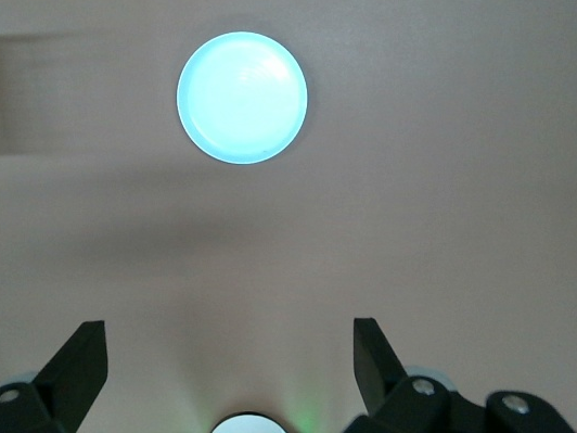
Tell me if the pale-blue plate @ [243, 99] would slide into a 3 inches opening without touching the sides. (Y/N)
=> N
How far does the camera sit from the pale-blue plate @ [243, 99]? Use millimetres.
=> About 610 millimetres
